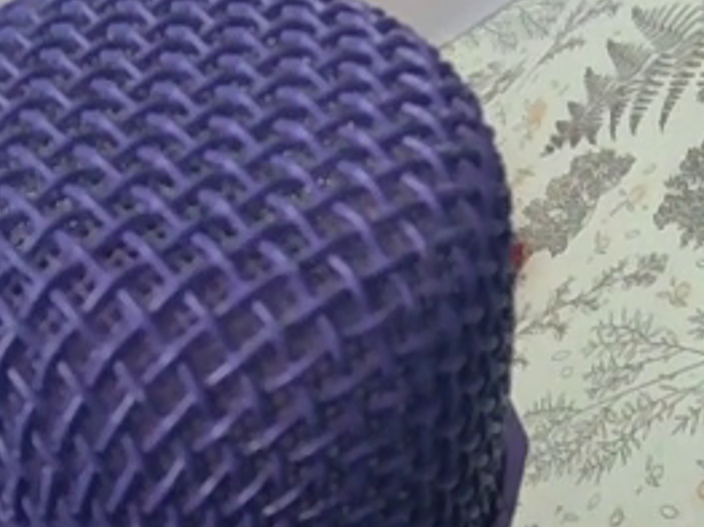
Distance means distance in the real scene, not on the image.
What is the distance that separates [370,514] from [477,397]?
11mm

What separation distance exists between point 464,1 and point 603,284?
1.026 feet

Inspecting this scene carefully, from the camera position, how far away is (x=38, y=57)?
0.231 ft

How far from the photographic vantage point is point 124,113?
69mm

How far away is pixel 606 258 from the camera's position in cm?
55.5

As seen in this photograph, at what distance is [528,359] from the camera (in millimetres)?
560

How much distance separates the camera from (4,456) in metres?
0.065

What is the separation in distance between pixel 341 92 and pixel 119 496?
2.8 centimetres

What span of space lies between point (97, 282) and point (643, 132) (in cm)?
54.3

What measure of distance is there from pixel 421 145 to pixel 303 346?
0.015m

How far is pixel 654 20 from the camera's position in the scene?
24.59 inches

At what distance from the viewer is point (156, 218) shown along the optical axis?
0.215 feet

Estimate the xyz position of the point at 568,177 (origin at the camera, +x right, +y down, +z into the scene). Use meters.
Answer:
(0.106, -0.042, 0.614)

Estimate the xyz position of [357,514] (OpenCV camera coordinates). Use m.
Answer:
(0.000, 0.015, 0.069)

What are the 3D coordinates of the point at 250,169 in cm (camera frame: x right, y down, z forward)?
(-0.6, -0.5, 6.8)

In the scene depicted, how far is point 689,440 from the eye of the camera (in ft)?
1.505

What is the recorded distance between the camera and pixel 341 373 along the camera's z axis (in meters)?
0.066
